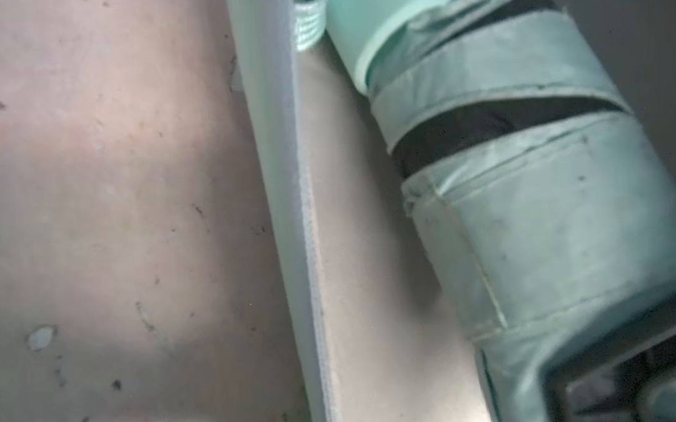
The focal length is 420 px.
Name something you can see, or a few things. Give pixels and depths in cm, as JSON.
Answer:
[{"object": "mint green folded fabric umbrella", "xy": [533, 181], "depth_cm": 7.6}]

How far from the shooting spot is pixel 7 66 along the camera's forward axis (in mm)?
79

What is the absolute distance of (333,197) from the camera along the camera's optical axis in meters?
0.105

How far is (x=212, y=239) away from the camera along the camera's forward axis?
98 millimetres

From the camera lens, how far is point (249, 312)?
0.333 feet

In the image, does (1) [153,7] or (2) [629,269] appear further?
(1) [153,7]

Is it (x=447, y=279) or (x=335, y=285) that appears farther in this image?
(x=335, y=285)

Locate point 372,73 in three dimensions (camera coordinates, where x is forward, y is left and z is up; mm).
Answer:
(91, -7, 26)

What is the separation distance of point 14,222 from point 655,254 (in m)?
0.115

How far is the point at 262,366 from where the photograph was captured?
10.3cm

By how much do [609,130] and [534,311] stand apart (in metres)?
0.033

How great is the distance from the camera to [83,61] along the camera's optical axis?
8.6cm

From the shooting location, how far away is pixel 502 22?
8.1 cm

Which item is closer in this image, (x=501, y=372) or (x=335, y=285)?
(x=501, y=372)

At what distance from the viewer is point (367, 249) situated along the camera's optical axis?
0.109 metres

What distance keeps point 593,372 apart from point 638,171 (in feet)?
0.114

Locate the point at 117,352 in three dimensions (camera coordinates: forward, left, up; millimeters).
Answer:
(86, 46, -28)

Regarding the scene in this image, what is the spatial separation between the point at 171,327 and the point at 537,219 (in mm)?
78
